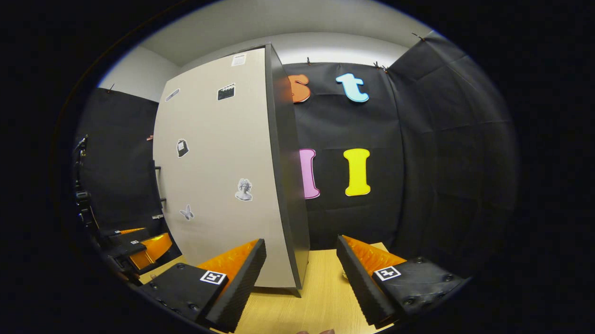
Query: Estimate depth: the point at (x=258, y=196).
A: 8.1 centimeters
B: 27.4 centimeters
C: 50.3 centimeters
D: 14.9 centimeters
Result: B
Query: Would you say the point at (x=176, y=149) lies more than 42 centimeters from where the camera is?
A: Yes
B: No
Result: B
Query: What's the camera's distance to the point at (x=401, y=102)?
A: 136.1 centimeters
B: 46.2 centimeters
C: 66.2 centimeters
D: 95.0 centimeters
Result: C
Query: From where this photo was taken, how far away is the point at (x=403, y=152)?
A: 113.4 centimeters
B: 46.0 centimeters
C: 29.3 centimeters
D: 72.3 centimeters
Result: D
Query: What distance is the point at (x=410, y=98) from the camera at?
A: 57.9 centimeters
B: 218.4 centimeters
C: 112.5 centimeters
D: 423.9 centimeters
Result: A
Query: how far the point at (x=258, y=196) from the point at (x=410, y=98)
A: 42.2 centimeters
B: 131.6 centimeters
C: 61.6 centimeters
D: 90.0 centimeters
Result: D
